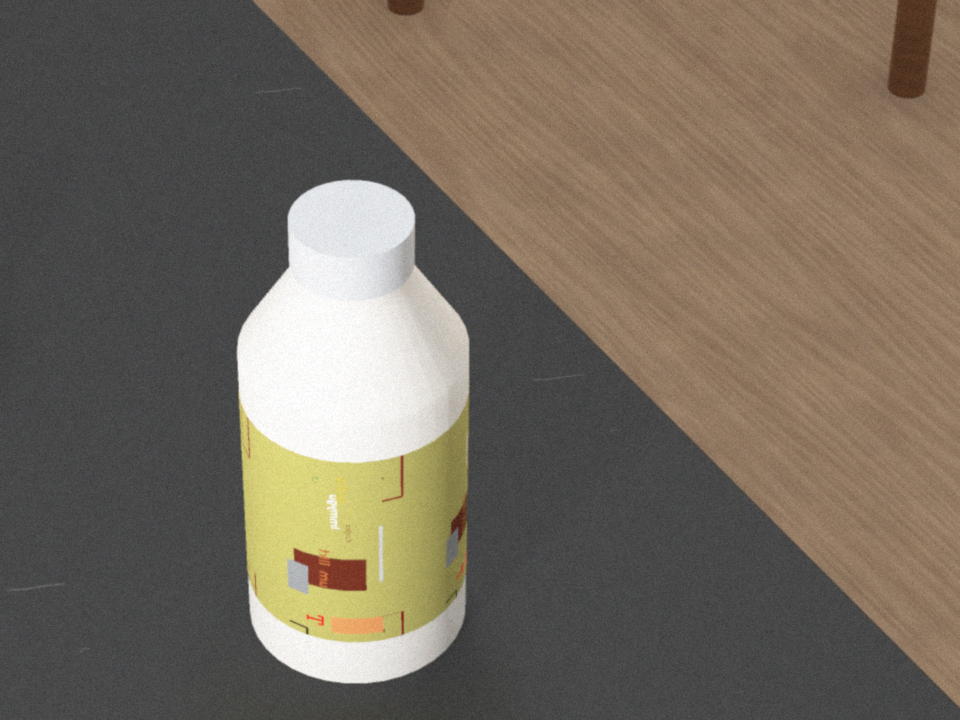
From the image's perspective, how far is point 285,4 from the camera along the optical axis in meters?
2.290

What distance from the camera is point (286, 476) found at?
29.15 inches

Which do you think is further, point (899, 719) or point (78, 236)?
point (78, 236)

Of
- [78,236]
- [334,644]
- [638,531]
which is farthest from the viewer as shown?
[78,236]

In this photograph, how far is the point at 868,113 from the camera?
7.197 feet

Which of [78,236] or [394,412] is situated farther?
[78,236]

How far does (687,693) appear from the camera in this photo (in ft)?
2.558

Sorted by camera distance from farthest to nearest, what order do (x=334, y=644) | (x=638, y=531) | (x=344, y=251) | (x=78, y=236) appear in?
(x=78, y=236), (x=638, y=531), (x=334, y=644), (x=344, y=251)

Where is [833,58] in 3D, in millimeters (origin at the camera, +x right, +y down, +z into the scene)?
(261, -222, 2246)

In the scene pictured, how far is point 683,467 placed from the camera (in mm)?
845

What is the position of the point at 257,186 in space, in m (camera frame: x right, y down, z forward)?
(-0.069, -0.054, 0.940)

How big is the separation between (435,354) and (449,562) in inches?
2.63

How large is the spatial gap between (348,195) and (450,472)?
76 millimetres

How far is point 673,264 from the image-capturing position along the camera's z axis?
2.058 m

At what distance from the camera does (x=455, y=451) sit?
2.459ft

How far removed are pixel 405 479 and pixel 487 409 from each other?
126 mm

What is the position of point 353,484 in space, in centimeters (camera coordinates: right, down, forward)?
(-3.1, 3.0, 73.6)

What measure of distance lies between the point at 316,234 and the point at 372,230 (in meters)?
0.013

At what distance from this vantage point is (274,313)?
730 millimetres

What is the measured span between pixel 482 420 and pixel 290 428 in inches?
5.41

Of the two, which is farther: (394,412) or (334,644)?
(334,644)

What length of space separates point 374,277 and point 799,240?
1390 millimetres

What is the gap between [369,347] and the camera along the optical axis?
72.0 cm
